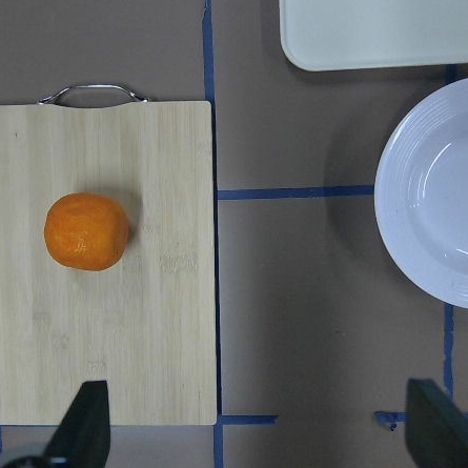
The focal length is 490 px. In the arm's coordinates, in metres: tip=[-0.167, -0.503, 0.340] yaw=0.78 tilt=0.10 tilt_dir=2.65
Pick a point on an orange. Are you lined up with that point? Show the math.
Orange: at (87, 223)
Spot straight below the gripper: (240, 266)
Offset right in the picture ≈ -0.134 m
Offset up in the picture ≈ 0.049 m
Picture right, in the arm's axes = (cos(yaw), sin(yaw)) = (cos(0.78), sin(0.78)) = (0.711, 0.703)
Picture up, in the arm's axes = (-sin(yaw), cos(yaw)) = (-0.703, 0.711)
Move = offset right × picture right + offset up × picture up = -0.134 × (0.711, 0.703) + 0.049 × (-0.703, 0.711) = (-0.130, -0.059) m
New position = tip + move = (-0.167, -0.503) + (-0.130, -0.059) = (-0.297, -0.562) m
Distance to move = √((-0.130)² + (-0.059)²) = 0.143 m
Lined up (within 0.02 m)? 0.143 ≥ 0.02, so no
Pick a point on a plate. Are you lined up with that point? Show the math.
Plate: at (461, 189)
Spot straight below the gripper: (240, 266)
Offset right in the picture ≈ 0.222 m
Offset up in the picture ≈ 0.073 m
Picture right, in the arm's axes = (cos(yaw), sin(yaw)) = (cos(0.78), sin(0.78)) = (0.711, 0.703)
Picture up, in the arm's axes = (-sin(yaw), cos(yaw)) = (-0.703, 0.711)
Move = offset right × picture right + offset up × picture up = 0.222 × (0.711, 0.703) + 0.073 × (-0.703, 0.711) = (0.107, 0.208) m
New position = tip + move = (-0.167, -0.503) + (0.107, 0.208) = (-0.060, -0.295) m
Distance to move = √(0.107² + 0.208²) = 0.234 m
Lined up (within 0.02 m)? 0.234 ≥ 0.02, so no
